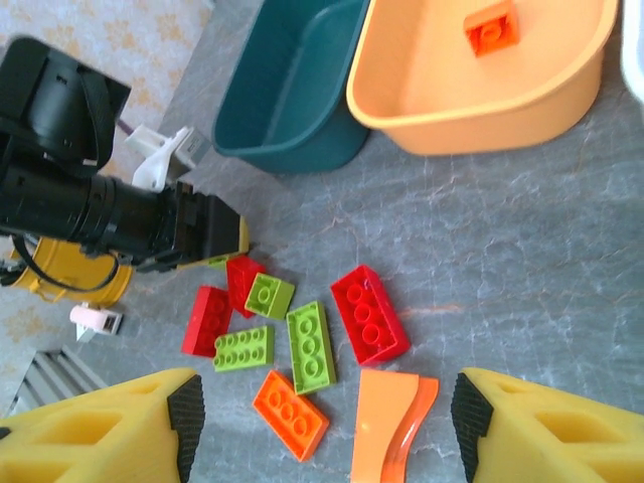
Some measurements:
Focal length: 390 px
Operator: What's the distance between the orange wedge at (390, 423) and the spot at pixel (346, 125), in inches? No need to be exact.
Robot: They're about 9 in apart.
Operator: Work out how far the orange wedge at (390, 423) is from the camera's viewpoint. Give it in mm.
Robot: Around 220 mm.
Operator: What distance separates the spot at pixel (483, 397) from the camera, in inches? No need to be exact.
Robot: Roughly 3 in.
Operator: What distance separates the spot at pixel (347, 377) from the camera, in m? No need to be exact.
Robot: About 0.28 m from the camera.
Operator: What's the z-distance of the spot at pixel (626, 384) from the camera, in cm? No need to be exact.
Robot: It's about 19 cm away.
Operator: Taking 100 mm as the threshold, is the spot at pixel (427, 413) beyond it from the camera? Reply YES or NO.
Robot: YES
